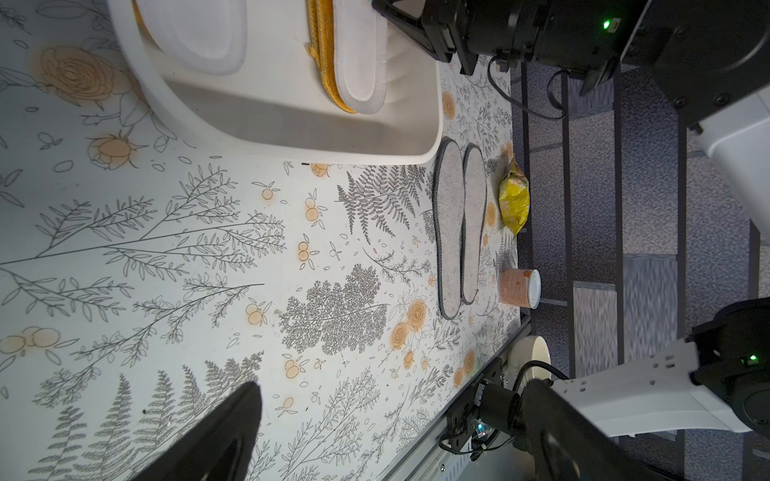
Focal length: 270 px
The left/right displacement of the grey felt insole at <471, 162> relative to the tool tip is 14.4 cm right.
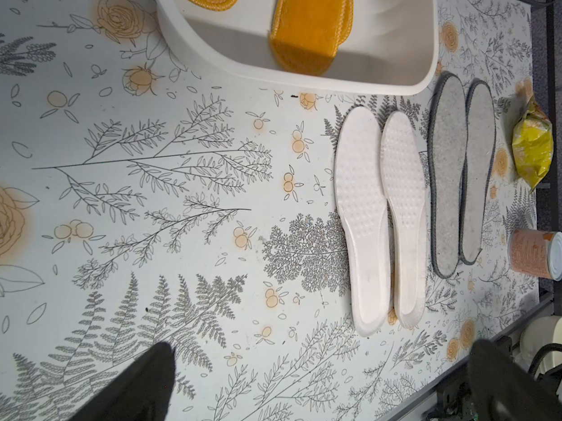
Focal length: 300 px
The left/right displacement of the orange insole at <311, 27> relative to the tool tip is 0.5 cm left.
